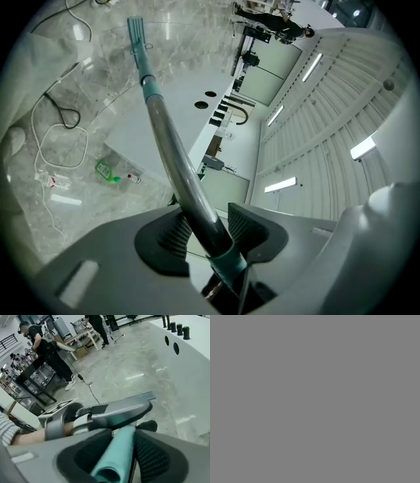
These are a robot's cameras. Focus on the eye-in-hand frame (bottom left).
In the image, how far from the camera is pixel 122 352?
1914mm

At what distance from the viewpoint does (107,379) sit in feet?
4.965

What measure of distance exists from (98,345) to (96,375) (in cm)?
211.0

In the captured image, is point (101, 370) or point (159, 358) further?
point (101, 370)

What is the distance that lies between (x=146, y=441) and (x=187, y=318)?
147.9cm

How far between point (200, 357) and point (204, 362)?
0.046 m

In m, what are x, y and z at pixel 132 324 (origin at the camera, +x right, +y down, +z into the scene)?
(1.295, -3.877, 3.638)

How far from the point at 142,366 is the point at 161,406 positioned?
779mm

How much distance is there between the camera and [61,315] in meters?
4.041

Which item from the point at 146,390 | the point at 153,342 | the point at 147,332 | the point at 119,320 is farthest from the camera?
the point at 119,320

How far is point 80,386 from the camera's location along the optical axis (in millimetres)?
1796

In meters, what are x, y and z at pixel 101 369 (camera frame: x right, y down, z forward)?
(-0.080, -0.598, 1.825)

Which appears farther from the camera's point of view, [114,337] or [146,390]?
[114,337]

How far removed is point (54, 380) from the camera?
2.544 m

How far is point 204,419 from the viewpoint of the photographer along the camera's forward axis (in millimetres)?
380

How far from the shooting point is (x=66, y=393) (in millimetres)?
1910

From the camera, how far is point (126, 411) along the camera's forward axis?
0.385 ft

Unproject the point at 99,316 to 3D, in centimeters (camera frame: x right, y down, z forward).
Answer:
(-27.1, -229.5, 198.8)

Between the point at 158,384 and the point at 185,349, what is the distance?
0.590 meters

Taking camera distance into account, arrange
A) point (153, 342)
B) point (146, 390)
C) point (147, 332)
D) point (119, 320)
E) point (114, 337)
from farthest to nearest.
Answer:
point (119, 320) > point (114, 337) > point (147, 332) > point (153, 342) > point (146, 390)

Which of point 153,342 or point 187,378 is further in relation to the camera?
point 153,342

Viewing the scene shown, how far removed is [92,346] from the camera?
349.3 centimetres

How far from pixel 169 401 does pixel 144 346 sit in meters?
1.465
